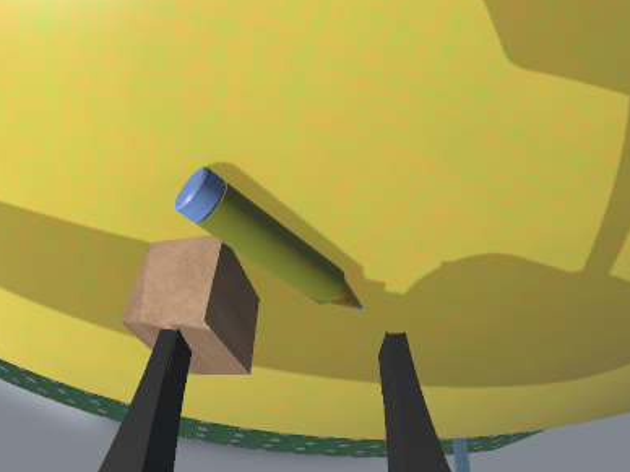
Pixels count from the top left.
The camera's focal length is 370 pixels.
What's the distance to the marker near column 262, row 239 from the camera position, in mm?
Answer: ~116 millimetres
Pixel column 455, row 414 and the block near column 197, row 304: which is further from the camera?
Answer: Pixel column 455, row 414
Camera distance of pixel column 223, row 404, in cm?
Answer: ~30.0 centimetres
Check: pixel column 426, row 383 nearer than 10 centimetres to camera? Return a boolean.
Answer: False
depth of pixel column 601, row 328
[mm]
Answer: ~203 millimetres
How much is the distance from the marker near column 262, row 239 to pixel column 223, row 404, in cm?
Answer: ~24.7 centimetres
